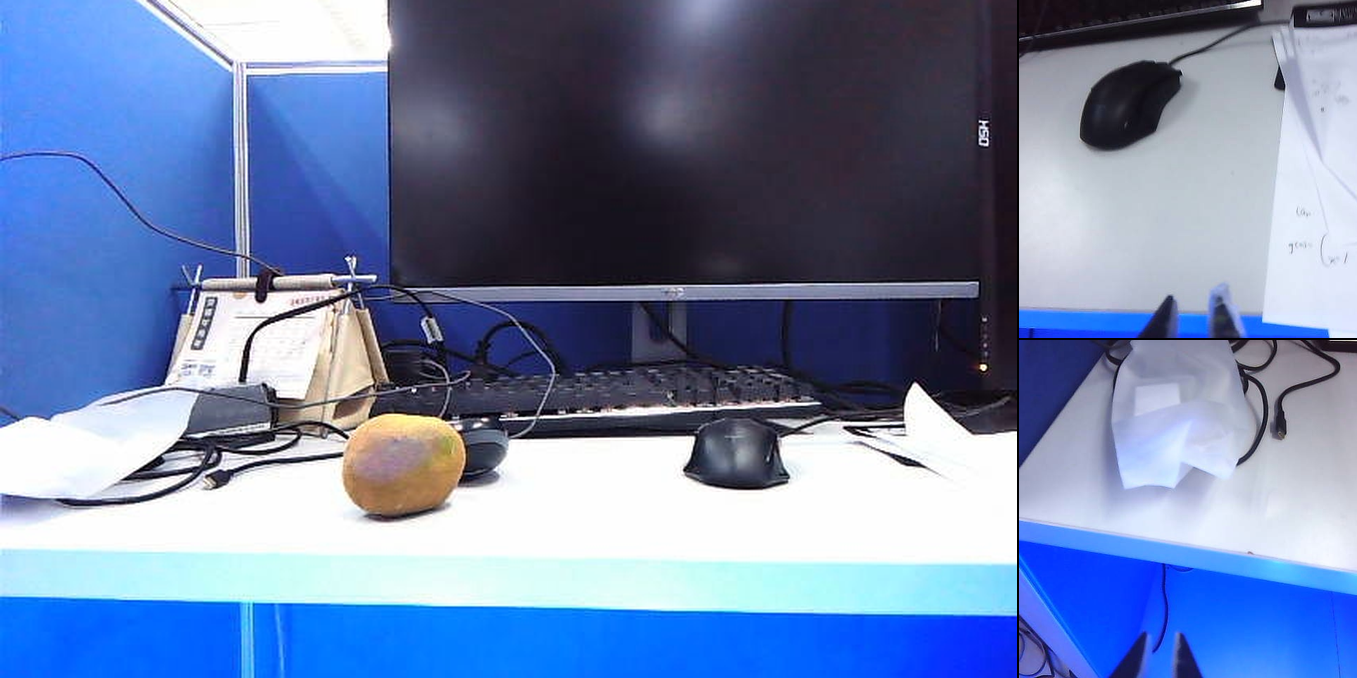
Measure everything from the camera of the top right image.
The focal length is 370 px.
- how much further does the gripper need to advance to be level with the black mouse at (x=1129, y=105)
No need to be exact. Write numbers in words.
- twenty-two centimetres
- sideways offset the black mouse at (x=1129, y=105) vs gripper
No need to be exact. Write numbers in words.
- left eight centimetres
